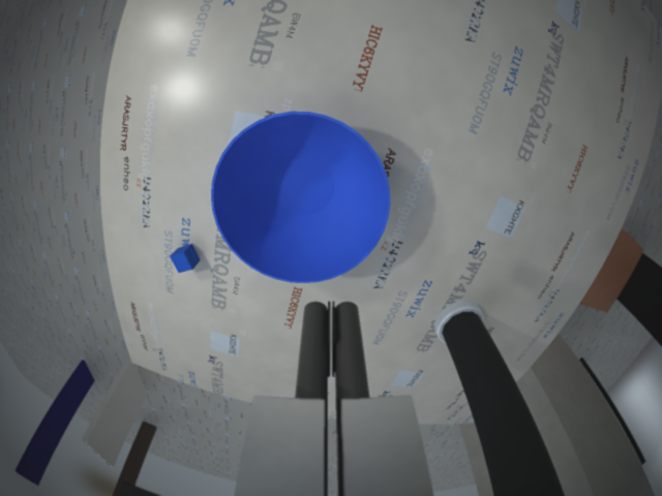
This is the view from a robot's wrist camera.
**The surface at [482, 281] nearer to the lens than the surface at [257, 190]? Answer yes or no.**
no

**From the camera's viewpoint, is the surface at [174, 420] closer in than the bowl near [300, 196]? Answer yes or no.**
no

**Which of the two, the surface at [627, 236] or the block near [185, 258], is further from the camera?**
the surface at [627, 236]

**which one is more distant the surface at [536, 58] or the surface at [124, 302]**
the surface at [124, 302]

**The block near [185, 258] to the surface at [124, 302], how far? Roughly is fine.**
24 centimetres

**The surface at [288, 211] — depth? Roughly is fine.**
36 centimetres

**distance the surface at [174, 420] and the bowl near [300, 196]
Roughly is fine.**
277 centimetres

